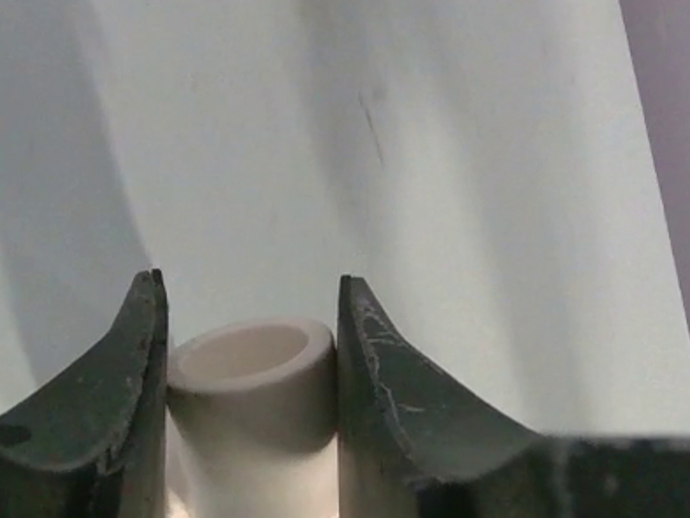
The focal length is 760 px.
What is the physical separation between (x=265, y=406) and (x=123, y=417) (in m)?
0.020

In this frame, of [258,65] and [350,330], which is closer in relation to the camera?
[350,330]

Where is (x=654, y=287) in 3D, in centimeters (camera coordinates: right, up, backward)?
(17.6, -1.5, -45.2)

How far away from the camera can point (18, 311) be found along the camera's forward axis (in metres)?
0.157

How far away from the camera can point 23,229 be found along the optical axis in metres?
0.157

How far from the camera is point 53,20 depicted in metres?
0.162

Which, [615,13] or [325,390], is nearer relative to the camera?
[325,390]

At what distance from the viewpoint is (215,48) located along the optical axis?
199 millimetres

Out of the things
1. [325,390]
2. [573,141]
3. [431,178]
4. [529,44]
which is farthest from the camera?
[573,141]

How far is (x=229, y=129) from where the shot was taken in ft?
0.665

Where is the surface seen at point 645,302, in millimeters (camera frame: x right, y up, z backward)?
(166, -24, -438)

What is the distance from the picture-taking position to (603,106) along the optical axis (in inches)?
15.89

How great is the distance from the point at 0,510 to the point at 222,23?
0.614 feet

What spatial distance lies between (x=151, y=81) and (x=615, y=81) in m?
0.307

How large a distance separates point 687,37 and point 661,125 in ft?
0.200

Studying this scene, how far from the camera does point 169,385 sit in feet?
0.302

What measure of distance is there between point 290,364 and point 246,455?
0.042ft

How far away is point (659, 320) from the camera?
1.498 feet

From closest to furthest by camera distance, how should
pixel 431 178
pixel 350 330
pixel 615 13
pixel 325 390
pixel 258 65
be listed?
pixel 325 390
pixel 350 330
pixel 258 65
pixel 431 178
pixel 615 13

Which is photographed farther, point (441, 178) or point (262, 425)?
point (441, 178)

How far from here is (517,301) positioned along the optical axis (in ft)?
1.066

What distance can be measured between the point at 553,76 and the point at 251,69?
0.196m

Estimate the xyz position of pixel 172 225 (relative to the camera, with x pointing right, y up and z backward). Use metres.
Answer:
(-0.044, 0.008, -0.189)
